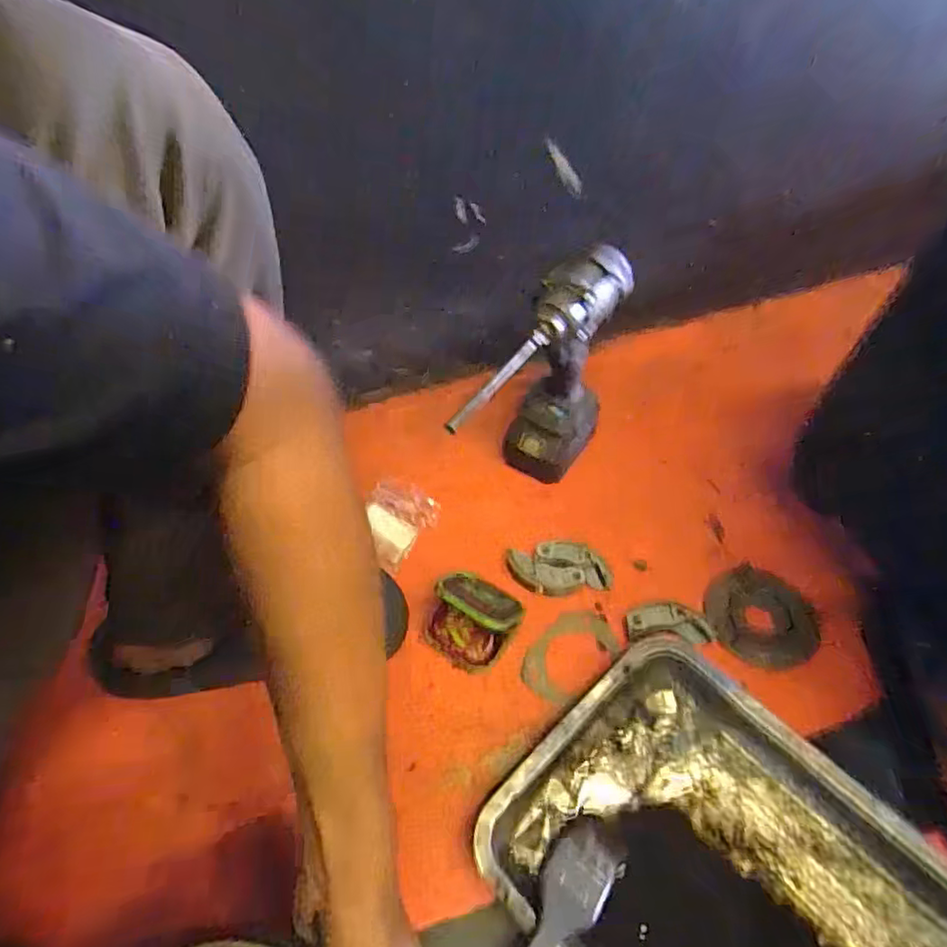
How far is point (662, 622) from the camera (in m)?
0.58
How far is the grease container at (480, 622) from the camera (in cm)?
56.9
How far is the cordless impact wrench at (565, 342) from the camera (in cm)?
62.9
